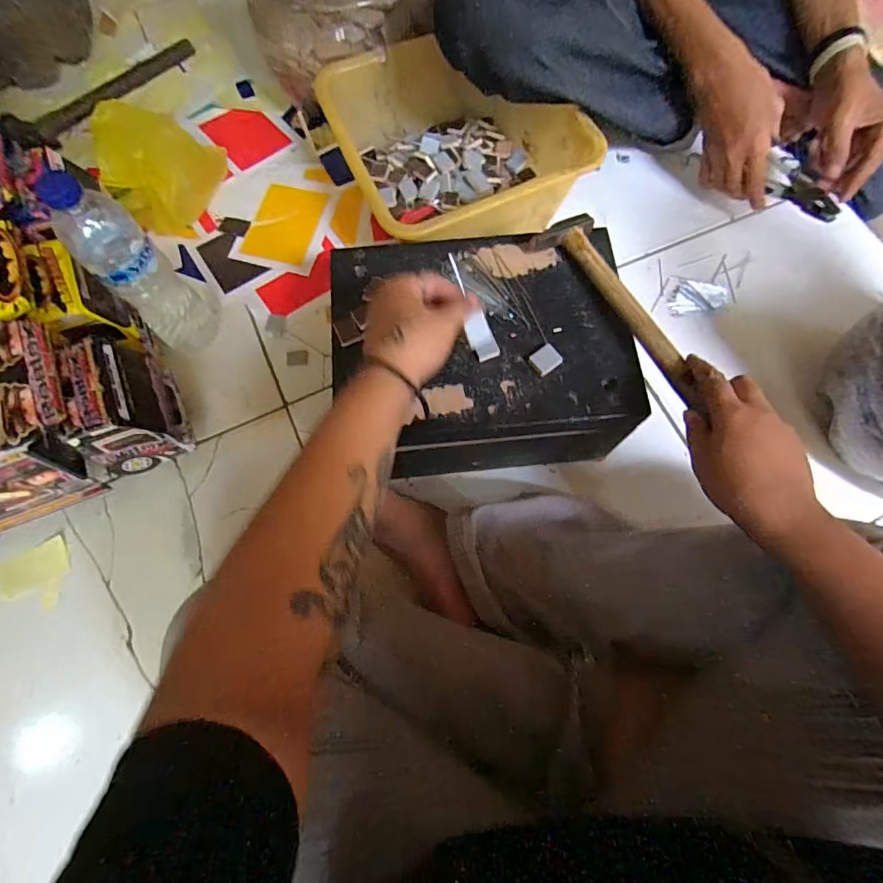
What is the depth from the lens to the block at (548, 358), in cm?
42.4
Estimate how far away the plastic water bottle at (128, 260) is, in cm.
49.3
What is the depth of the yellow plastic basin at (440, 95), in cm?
59.1
